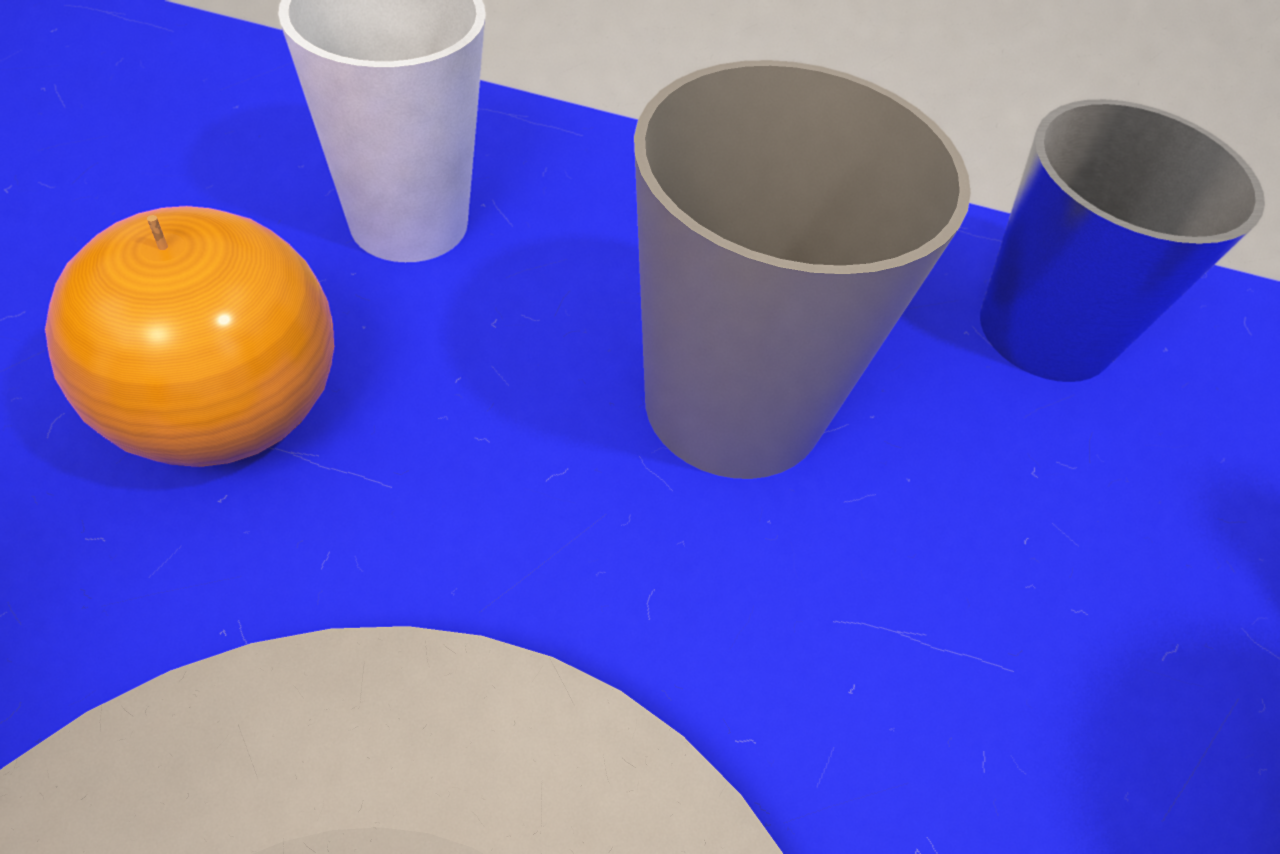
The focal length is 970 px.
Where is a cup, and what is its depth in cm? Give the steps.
Position in the image: (786, 195)
Edge pixels: (645, 405), (861, 78)
Apparent size = √((861 - 645)² + (405 - 78)²) = 392 px
Real size ≈ 12.2 cm
Distance = focal length × real size / apparent size = 970 × 12.2 / 392 = 30.2 cm
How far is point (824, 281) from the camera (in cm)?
23.6
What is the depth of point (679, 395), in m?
0.30
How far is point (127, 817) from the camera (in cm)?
23.4
